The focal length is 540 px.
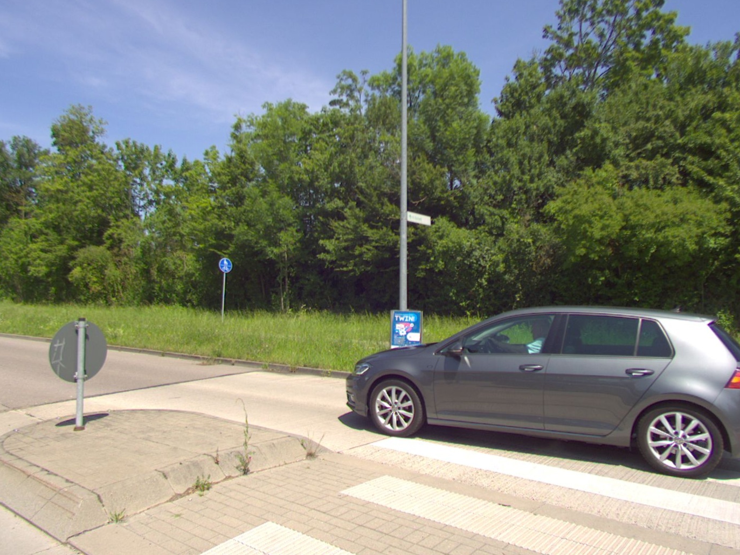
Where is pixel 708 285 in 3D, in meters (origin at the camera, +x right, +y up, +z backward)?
(10.50, -0.25, -17.29)

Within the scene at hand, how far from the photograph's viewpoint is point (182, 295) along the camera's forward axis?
3303 centimetres

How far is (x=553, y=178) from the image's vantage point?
21378 millimetres

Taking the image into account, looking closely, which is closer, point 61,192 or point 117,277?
point 117,277

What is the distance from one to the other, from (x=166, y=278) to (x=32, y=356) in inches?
890

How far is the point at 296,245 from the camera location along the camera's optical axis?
27272 millimetres

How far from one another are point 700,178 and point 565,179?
14.4ft

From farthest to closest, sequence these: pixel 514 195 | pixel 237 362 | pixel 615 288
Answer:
pixel 514 195
pixel 615 288
pixel 237 362

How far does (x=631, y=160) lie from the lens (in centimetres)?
2141

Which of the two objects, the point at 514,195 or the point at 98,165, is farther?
the point at 98,165

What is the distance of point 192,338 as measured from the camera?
14.8 meters

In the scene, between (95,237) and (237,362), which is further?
(95,237)

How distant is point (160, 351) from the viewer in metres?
14.5

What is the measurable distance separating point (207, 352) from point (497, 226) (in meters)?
12.0

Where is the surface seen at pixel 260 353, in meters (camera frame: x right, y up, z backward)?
(-2.73, -1.84, -13.18)

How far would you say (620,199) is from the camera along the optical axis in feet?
64.9

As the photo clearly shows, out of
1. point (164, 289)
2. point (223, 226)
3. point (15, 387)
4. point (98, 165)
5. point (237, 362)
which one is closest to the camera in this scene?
point (15, 387)

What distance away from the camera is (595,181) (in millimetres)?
20040

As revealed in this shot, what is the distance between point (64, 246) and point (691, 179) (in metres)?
38.8

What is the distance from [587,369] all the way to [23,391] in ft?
27.6

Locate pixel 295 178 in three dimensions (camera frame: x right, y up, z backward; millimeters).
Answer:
(-3579, 4604, -25516)

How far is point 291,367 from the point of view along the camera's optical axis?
38.4 ft

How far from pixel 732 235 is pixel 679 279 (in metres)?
1.91
